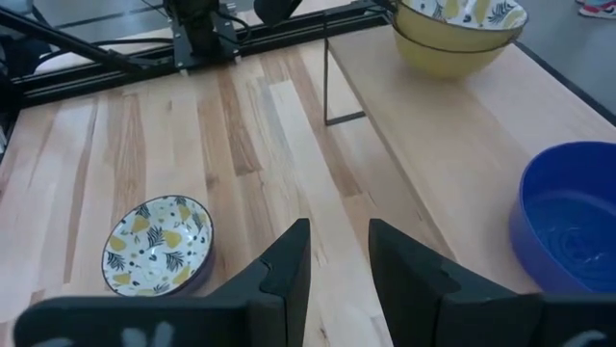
Input: How far apart are the fingertips and the blue bowl near [563, 213]? Use centimetres. Digits only.
Output: 23.3
Input: What translation, sideways and vertical only, points the jaws at the top bowl near [428, 25]? Use centimetres. Digits only. Use signs: + is right and up.
Output: 9.1, 8.2
Input: How far does the hand have to reach forward to get level with the patterned bowl near [157, 252]? Use centimetres. Digits only.
Output: 22.9
Input: How far is it, along the gripper's heading, from the fingertips to the top bowl near [428, 25]? Use centimetres. Digits only.
Output: 19.7
Input: Relative to the gripper, how far over to the left or right is the patterned bowl near [157, 252]? Use centimetres. Digits only. Use signs: + is right.
Output: -19.8
